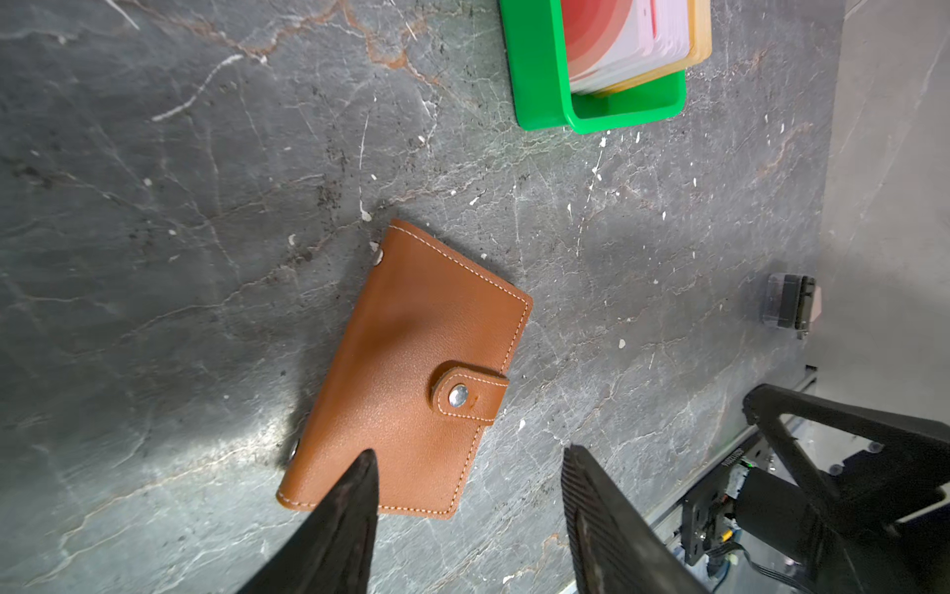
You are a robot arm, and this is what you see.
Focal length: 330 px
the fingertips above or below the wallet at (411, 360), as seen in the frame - below
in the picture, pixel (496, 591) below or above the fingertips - below
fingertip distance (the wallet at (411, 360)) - 52 millimetres
